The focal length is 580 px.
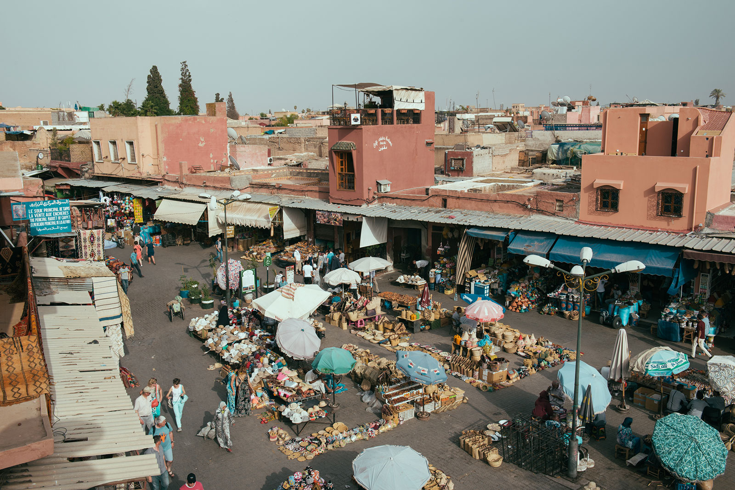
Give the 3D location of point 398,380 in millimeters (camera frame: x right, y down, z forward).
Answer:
(780, 3464, 14812)

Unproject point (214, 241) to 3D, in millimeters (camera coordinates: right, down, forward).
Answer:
(-8585, -219, 32625)

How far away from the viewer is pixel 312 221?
1150 inches

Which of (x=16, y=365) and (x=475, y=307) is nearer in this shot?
(x=16, y=365)

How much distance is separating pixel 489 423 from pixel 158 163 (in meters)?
29.2

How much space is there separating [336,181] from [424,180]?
16.1 ft

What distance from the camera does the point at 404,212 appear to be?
24609 millimetres

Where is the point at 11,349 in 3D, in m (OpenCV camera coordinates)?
(-4.70, 1.38, 7.66)

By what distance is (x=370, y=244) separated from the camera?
25.3 m

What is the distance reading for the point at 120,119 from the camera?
36781mm

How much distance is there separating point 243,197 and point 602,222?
12.8 m

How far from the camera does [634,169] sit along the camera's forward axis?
1930 centimetres

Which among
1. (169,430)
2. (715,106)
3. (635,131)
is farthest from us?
(715,106)

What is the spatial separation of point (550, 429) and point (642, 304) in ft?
30.8

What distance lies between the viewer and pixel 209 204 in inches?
1164

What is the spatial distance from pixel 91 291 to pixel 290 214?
506 inches

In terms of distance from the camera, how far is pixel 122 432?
9.16 m

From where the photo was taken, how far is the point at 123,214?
119ft

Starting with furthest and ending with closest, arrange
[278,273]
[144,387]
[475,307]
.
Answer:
[278,273]
[475,307]
[144,387]

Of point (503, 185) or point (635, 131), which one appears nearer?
point (635, 131)

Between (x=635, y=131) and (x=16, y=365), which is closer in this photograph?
(x=16, y=365)

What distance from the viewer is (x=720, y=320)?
18.0 meters

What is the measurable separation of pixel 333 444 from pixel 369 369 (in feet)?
9.77
